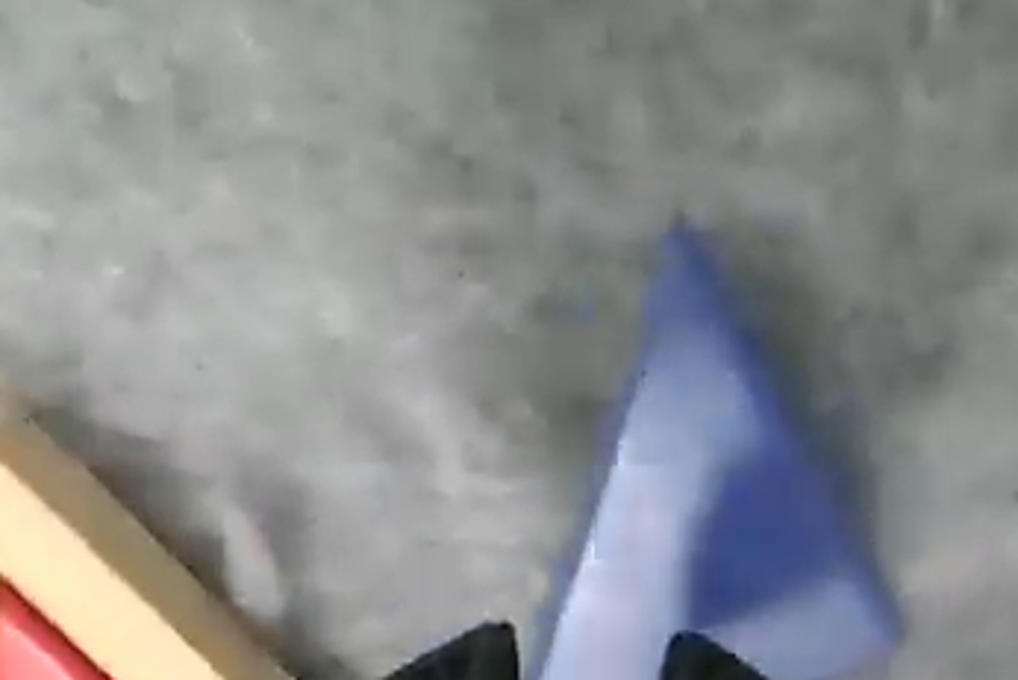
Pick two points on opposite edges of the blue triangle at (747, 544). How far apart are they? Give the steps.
Actual span ≈ 3.2 cm
Edge pixels: (598, 498), (890, 590)
Span in the image = sqrt((890 - 598)^2 + (590 - 498)^2) = 306 px
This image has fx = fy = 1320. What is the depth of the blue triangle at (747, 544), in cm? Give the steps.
Depth = focal length * actual span / span in the image = 1320 * 3.2 / 306 = 13.8 cm
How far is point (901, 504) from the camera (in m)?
0.135
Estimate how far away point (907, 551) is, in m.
0.137
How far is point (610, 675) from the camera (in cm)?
14.3
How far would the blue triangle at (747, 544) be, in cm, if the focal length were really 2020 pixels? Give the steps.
Depth = focal length * actual span / span in the image = 2020 * 3.2 / 306 = 21.1 cm
